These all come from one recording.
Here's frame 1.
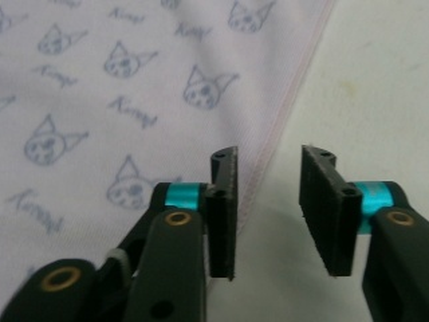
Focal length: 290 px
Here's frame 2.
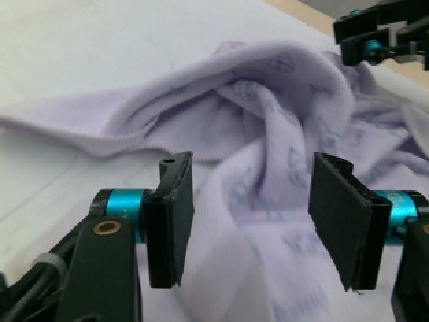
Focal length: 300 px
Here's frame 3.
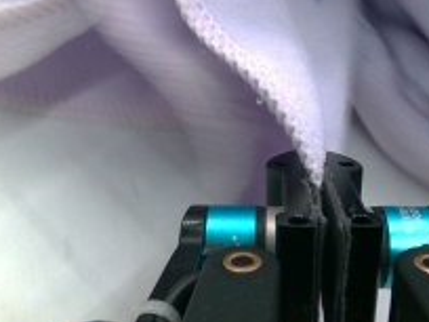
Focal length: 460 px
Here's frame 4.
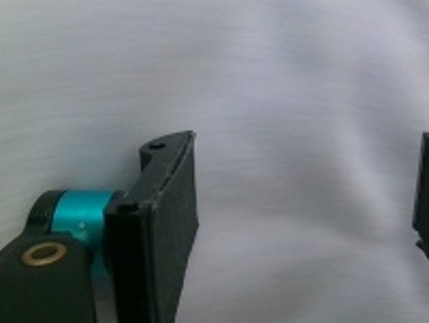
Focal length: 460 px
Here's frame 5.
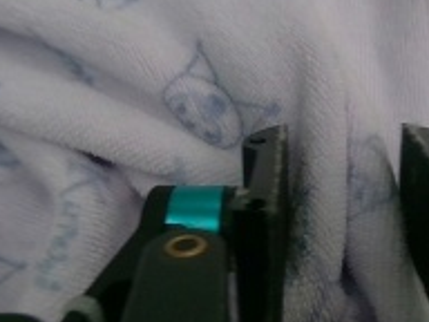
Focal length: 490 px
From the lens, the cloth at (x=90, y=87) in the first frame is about 165 millimeters away.
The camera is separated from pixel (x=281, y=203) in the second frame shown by 195 millimeters.
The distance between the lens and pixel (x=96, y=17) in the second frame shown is 315 millimeters.
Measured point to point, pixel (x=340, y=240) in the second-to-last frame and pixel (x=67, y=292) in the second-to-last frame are 107 millimeters apart.
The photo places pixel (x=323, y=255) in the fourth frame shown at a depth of 150 millimeters.
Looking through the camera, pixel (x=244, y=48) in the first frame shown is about 161 millimeters away.
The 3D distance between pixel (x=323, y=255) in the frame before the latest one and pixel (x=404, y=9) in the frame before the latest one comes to 102 millimeters.
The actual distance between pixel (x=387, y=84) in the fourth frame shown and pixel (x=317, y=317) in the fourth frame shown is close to 85 millimeters.
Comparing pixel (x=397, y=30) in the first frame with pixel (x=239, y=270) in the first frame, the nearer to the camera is pixel (x=239, y=270) in the first frame.
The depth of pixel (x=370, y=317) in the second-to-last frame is 146 millimeters.
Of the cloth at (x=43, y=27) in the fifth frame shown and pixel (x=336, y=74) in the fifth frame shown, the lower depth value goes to pixel (x=336, y=74) in the fifth frame shown.
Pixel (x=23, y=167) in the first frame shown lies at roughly 146 millimeters from the camera.
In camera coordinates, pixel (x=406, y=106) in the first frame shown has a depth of 127 millimeters.
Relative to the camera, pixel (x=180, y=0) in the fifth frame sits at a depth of 130 millimeters.
